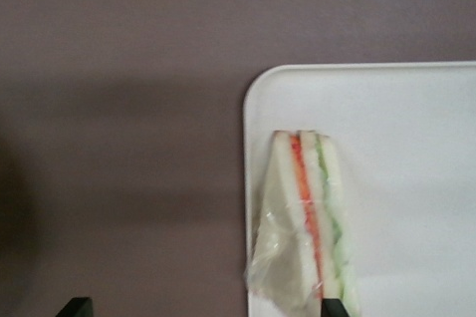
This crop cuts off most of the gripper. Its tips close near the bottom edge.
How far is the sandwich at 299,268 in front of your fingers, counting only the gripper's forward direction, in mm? 104 millimetres
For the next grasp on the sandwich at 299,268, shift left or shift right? Right
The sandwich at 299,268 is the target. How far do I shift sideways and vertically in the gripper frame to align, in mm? Right by 55 millimetres, then down by 27 millimetres
